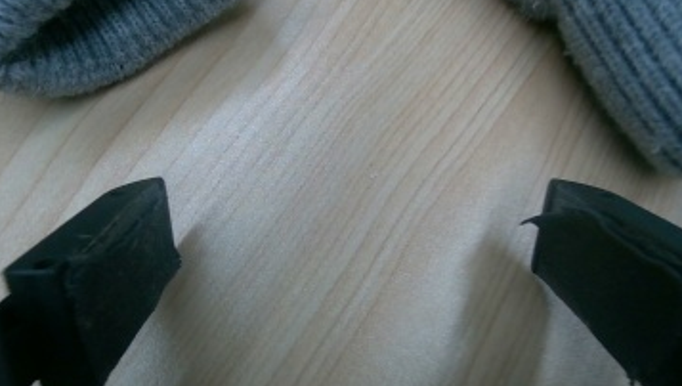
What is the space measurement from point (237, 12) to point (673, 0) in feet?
0.374

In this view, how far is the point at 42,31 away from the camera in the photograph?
0.098 metres

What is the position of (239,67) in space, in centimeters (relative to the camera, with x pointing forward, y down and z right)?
(12.0, -3.6, -2.9)

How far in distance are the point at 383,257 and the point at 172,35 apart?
83 mm

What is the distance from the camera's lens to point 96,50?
10.6 cm

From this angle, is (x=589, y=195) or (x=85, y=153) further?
(x=85, y=153)

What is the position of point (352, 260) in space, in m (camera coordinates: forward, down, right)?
(0.100, 0.016, 0.003)

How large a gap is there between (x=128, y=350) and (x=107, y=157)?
0.164 feet

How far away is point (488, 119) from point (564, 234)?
0.047m

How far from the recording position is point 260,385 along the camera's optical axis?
0.088 metres

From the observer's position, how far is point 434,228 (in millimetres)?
105

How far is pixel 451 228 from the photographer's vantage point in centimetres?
10.5

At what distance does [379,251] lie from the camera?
101 mm

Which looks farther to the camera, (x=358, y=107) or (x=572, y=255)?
(x=358, y=107)

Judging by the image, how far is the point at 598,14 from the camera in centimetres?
10.9

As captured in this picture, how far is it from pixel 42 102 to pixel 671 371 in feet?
0.492

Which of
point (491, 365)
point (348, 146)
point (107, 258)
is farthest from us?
point (348, 146)

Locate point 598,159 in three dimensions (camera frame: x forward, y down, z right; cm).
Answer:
(11.6, -0.9, 7.0)

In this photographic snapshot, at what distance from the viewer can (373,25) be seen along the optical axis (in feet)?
0.426

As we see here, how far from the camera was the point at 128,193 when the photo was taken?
0.256 ft

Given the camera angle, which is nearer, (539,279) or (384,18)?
(539,279)

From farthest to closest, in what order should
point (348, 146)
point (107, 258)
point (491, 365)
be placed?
point (348, 146), point (491, 365), point (107, 258)

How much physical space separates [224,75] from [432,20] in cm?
6.7
